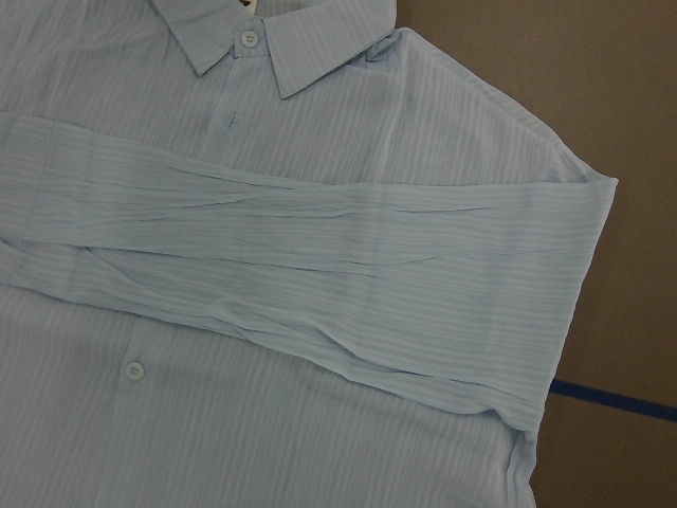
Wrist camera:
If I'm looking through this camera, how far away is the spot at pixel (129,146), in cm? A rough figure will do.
36 cm
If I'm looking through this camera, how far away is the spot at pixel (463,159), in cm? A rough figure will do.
37 cm
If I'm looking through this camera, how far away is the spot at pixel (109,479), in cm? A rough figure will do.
33 cm
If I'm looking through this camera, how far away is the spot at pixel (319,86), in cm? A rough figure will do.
37 cm
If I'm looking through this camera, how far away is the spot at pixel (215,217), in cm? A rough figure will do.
35 cm
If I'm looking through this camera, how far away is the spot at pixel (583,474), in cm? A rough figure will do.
34 cm
